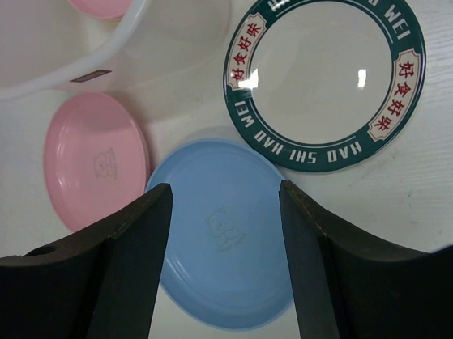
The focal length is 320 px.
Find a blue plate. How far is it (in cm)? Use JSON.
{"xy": [223, 275], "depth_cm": 35.3}
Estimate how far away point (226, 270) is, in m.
0.351
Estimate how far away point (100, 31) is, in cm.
43.1
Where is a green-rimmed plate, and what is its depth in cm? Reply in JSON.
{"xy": [324, 68], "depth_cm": 29.6}
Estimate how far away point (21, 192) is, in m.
0.532
